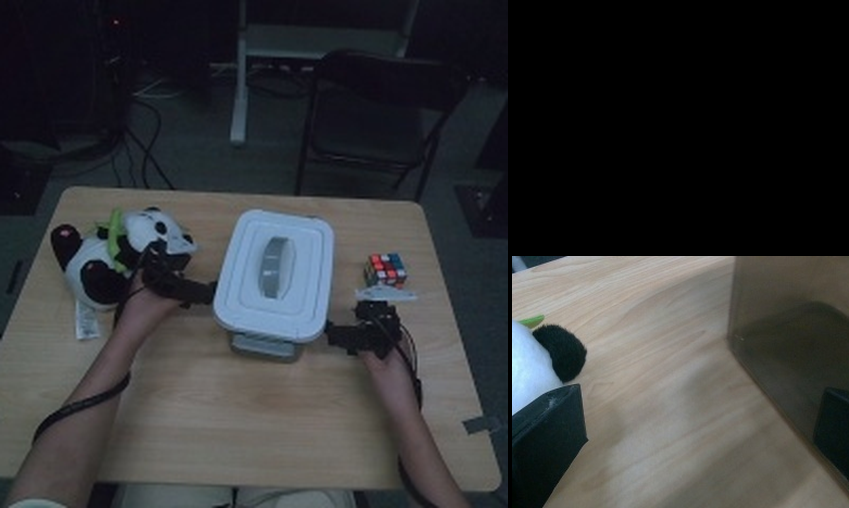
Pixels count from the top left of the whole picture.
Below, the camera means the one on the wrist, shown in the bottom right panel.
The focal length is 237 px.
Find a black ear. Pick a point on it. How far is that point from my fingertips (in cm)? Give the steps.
Where the fingertips would meet: at (697, 402), depth: about 11.4 cm
Black ear: at (560, 351), depth: about 11.5 cm
Forward = object depth - fingertip depth = 11.5 - 11.4 = 0.1 cm
Right of the fingertips: about -6.7 cm
Down from the fingertips: about -2.5 cm
Straight-line distance = sqrt(forward^2 + right^2 + down^2) = sqrt(0.1^2 + (-6.7)^2 + (-2.5)^2) = 7.2 cm
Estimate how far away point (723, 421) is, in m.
0.162
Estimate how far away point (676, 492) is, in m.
0.137
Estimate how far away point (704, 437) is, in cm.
15.5
